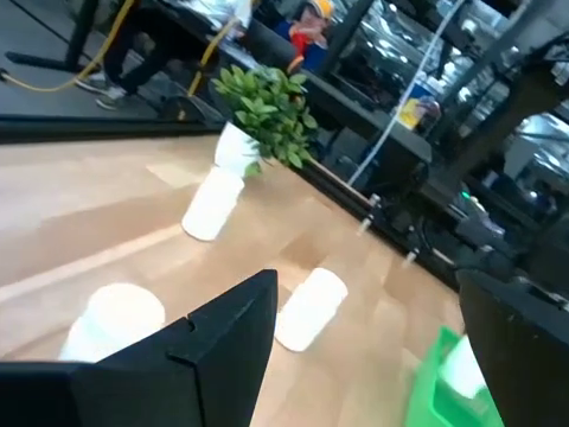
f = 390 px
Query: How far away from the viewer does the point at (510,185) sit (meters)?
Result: The camera is 3.322 m from the point at (510,185).
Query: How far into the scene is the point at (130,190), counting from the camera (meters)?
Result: Maybe 0.419 m.
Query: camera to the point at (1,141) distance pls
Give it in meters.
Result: Roughly 0.369 m.
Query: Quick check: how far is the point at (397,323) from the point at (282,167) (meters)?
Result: approx 0.386 m
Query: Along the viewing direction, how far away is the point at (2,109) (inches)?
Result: It's about 78.1 in away.
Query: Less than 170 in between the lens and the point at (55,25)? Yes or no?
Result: yes
